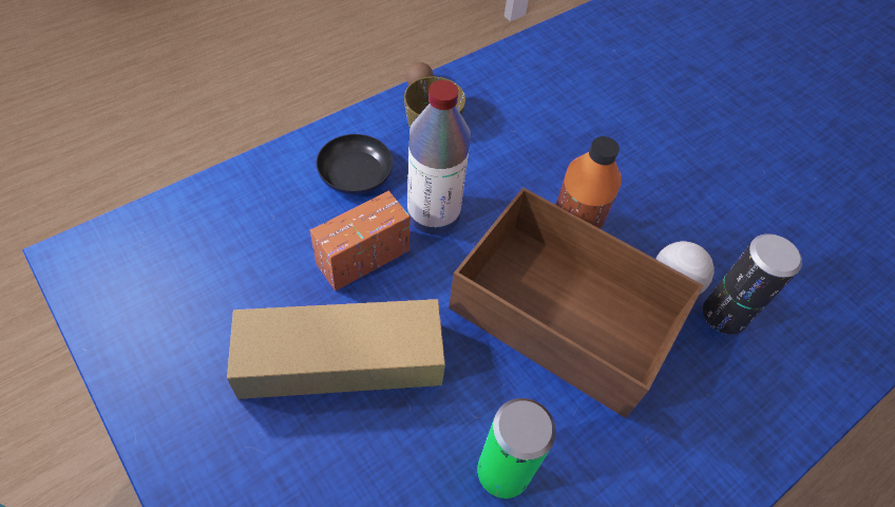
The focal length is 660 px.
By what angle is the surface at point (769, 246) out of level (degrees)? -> 0
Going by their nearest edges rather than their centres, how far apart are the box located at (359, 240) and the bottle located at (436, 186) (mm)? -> 25
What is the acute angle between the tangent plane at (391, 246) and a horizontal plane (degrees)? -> 90
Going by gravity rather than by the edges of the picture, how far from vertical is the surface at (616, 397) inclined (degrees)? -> 0
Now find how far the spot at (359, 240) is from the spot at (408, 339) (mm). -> 126
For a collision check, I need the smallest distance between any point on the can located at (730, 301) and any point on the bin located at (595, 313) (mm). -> 29
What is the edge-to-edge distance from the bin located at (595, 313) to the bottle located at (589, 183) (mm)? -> 6
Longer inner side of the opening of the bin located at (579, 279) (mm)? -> 220
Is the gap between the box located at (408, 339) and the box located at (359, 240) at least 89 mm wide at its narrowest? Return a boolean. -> False
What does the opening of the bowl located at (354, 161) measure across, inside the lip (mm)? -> 94
